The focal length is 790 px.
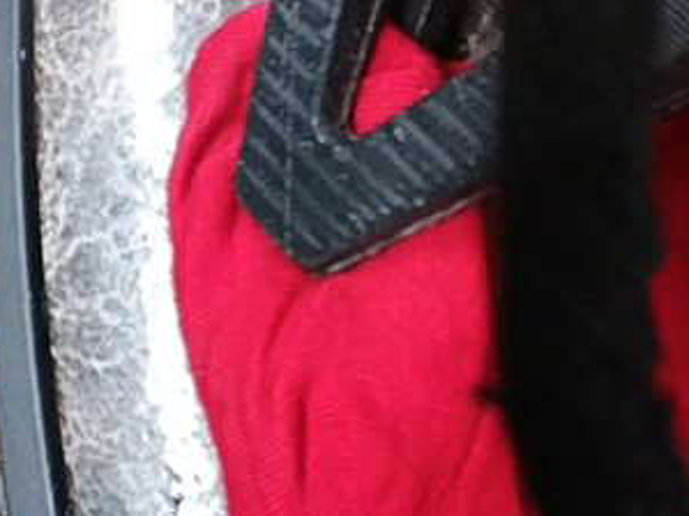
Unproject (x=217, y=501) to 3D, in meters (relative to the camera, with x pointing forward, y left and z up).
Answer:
(0.107, 0.018, -0.034)

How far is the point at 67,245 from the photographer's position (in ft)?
0.367

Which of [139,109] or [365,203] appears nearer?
[365,203]

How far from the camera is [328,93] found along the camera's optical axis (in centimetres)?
8.2

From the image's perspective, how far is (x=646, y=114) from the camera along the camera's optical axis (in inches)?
2.51

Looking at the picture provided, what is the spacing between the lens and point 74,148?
0.113m

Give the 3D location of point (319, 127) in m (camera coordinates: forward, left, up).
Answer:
(0.082, 0.003, 0.014)

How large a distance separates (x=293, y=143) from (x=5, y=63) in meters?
0.061

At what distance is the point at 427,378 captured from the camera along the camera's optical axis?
82mm

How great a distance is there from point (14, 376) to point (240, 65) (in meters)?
0.057

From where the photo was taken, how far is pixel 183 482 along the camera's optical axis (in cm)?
10.7

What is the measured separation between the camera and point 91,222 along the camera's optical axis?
0.367ft

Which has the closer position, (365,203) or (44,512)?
(365,203)

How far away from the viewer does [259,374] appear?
0.086m

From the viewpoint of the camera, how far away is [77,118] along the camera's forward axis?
11.4 cm

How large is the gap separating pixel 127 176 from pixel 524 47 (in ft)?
0.217

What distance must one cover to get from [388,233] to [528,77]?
24 millimetres

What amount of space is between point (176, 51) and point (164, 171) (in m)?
0.018

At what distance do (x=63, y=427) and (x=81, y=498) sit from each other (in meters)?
0.011

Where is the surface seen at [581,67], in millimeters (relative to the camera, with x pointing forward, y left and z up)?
(64, -20, 16)
